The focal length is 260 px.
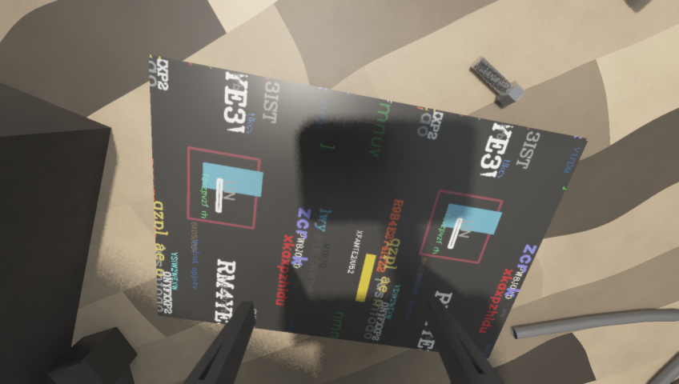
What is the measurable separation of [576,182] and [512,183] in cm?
4.9

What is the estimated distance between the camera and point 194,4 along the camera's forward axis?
0.112m

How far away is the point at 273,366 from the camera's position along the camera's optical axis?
17.5 cm

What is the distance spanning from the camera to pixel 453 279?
0.136 meters

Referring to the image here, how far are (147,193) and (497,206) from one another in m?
0.176

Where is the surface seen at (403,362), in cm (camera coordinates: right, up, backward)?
(4.3, -11.5, -17.5)

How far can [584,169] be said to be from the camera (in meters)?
0.136

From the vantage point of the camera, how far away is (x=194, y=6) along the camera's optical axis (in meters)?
0.113

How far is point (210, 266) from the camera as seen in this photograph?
0.132 metres

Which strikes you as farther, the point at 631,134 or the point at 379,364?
the point at 379,364

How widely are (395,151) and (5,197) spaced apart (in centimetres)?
14.8

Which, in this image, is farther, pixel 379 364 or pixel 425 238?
pixel 379 364

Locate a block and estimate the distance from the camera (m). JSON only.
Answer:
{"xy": [94, 359], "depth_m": 0.146}

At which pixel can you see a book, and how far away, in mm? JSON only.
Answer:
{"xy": [343, 207], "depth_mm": 123}

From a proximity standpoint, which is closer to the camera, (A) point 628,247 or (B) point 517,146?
(B) point 517,146

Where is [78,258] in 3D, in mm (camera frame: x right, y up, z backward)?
(-142, -36, -142)

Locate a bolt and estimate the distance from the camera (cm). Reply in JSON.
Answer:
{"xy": [499, 82], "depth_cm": 11.6}

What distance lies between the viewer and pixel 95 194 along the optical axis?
0.135 meters

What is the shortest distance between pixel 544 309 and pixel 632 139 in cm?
10.6

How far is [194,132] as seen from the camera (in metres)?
0.112
